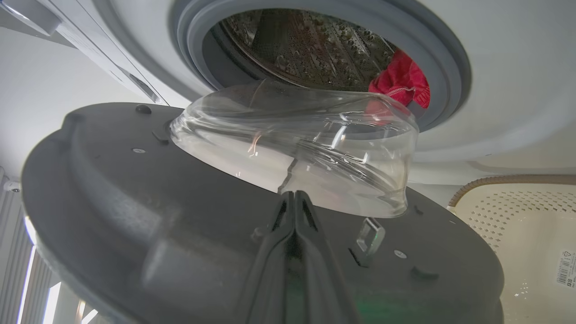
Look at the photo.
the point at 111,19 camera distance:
218 millimeters
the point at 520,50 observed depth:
132 millimeters
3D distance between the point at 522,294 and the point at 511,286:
20 millimeters
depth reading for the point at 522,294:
329 millimeters
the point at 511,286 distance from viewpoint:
335 millimeters
